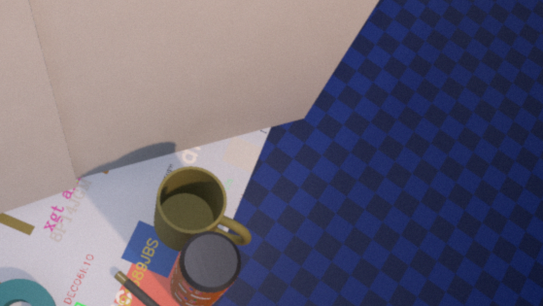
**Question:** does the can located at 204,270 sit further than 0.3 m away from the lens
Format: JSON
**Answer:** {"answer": true}

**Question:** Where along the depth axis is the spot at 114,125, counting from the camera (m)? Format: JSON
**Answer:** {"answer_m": 0.541}

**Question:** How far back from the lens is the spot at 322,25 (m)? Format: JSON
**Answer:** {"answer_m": 0.511}

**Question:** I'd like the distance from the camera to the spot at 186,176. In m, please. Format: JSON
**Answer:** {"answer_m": 0.594}

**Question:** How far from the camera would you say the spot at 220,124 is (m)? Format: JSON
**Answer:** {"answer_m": 0.637}

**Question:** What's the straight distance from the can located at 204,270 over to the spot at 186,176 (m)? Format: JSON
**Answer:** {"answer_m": 0.132}

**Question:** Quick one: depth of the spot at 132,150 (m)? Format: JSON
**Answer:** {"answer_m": 0.612}

